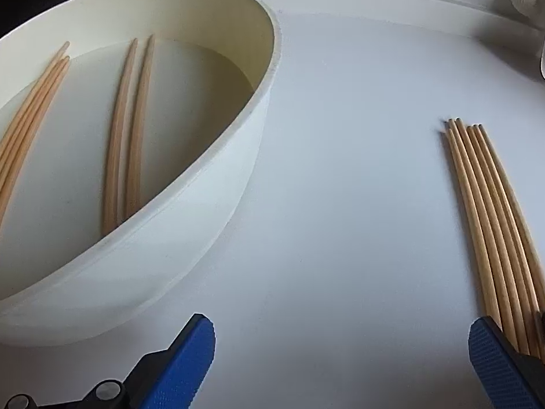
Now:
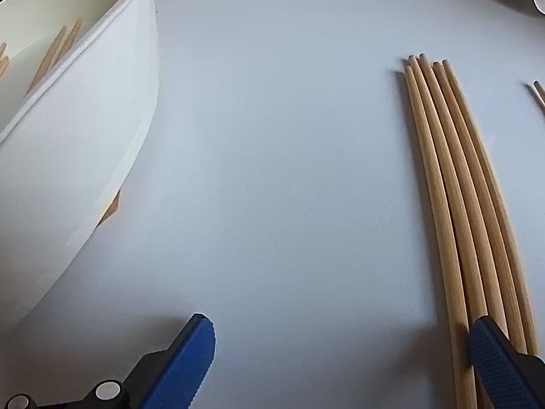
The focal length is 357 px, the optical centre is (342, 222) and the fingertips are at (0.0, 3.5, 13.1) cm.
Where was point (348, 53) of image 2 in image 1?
[401, 110]
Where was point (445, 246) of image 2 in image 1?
[485, 282]
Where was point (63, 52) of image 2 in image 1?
[145, 68]
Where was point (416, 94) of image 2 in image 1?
[457, 152]
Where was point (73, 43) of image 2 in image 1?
[152, 62]
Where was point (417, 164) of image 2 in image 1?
[462, 214]
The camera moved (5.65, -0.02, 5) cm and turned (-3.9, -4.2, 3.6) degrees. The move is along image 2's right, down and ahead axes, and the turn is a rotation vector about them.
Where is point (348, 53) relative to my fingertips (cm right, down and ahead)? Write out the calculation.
In image 1: (401, 110)
Lens distortion: significant, but it mostly cancels in the depth
With the camera's turn undone = (401, 110) rotated by (3.9, 4.2, -3.6) degrees = (422, 76)
Parallax in x = 422 - 348 = 74 px
Pixels from centre = 422 - 342 = 80 px
Depth = (focal length * move right - pixels from centre * move ahead) / parallax = (357 * 5.65 - 80 * 5) / 74 = (2017.05 - 400) / 74 = 1617.05 / 74 = 21.9 cm
Right of the camera ≈ 0.4 cm
Down from the camera ≈ -11.3 cm
From the fingertips = (right, down, depth) - fingertips = (0.4, -11.3, 21.9) - (0.0, 3.5, 13.1) = (0.4, -14.8, 8.8) cm
Between the fingers? no
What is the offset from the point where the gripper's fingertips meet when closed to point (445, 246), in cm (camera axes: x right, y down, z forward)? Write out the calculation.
In image 1: (485, 282)
Lens distortion: too large to triangulate
Depth ≈ 13.9 cm
Right of the camera = (x - centre x) * depth / focal length = (445 - 342) * 13.9 / 357 = 4.0 cm
Down from the camera = (y - centre y) * depth / focal length = (246 - 222) * 13.9 / 357 = 0.9 cm
From the fingertips = (right, down, depth) - fingertips = (4.0, 0.9, 13.9) - (0.0, 3.5, 13.1) = (4.0, -2.6, 0.8) cm
Between the fingers? no
